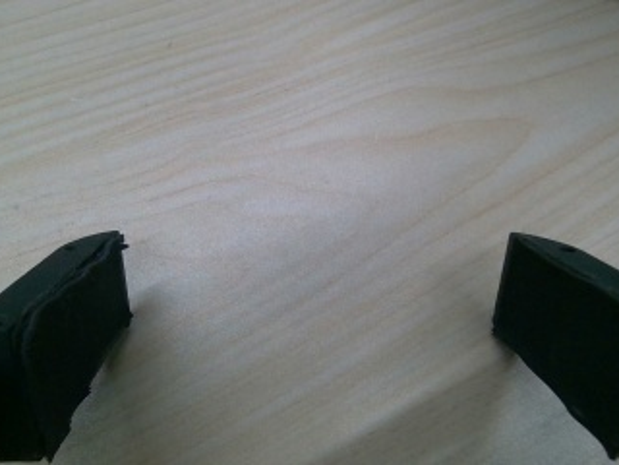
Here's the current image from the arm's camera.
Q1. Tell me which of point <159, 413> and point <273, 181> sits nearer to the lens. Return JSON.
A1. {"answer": "point <159, 413>"}

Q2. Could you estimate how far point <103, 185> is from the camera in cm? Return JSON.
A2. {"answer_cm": 11.3}

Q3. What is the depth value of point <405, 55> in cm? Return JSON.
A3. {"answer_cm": 14.2}

